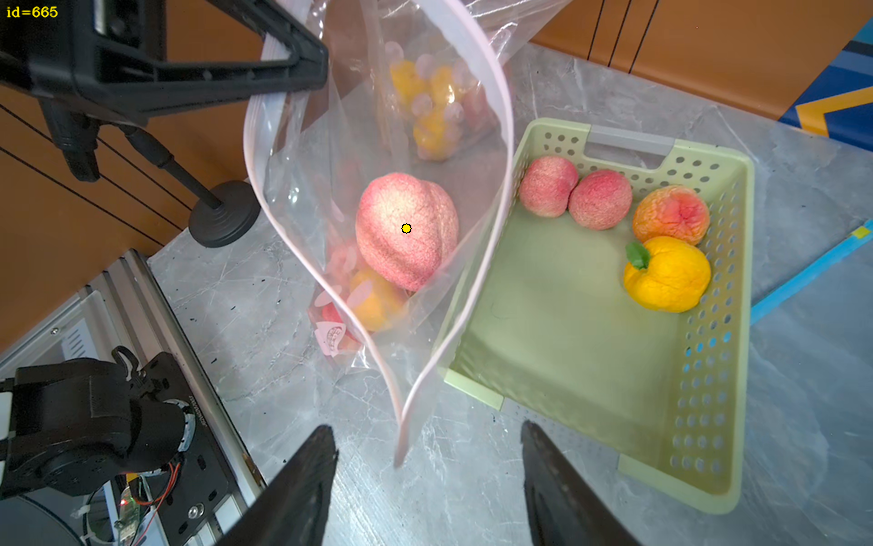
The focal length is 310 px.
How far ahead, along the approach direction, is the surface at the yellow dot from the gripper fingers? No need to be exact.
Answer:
9 centimeters.
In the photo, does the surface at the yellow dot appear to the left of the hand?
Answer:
Yes.
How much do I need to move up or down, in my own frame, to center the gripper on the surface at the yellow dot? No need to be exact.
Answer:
3 centimeters up.
